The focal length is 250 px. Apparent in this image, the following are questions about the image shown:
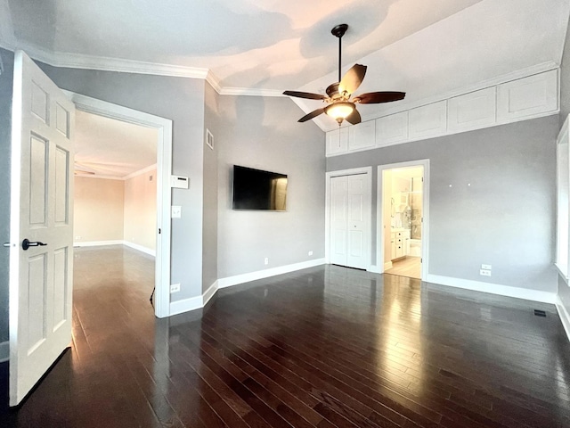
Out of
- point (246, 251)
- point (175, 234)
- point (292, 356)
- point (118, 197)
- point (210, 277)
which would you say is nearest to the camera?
point (292, 356)

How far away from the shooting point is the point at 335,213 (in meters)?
5.76

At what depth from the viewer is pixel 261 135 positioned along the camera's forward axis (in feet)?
14.7

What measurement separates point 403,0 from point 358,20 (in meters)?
0.43

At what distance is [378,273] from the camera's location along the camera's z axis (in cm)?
498

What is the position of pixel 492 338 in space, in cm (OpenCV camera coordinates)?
(202, 121, 244)

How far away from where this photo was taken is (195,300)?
3.09 meters

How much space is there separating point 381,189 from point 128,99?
434 cm

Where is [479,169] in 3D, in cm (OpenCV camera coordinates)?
(308, -70, 395)

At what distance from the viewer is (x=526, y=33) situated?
9.77ft

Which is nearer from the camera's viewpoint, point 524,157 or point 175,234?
point 175,234

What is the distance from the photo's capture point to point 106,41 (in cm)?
238

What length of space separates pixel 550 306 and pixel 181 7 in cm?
540

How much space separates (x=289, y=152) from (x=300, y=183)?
687mm

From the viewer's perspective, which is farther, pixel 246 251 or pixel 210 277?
pixel 246 251

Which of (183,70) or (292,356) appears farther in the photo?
(183,70)

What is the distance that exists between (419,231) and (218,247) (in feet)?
20.1

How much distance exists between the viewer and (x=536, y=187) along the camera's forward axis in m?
3.50

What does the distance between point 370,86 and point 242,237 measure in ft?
11.0

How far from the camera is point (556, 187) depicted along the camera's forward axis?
3332mm

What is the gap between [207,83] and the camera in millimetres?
3291

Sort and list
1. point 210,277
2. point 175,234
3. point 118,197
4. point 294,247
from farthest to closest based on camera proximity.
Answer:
point 118,197 > point 294,247 > point 210,277 > point 175,234

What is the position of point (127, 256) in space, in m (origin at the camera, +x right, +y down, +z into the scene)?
(-4.26, 1.15, 6.77)
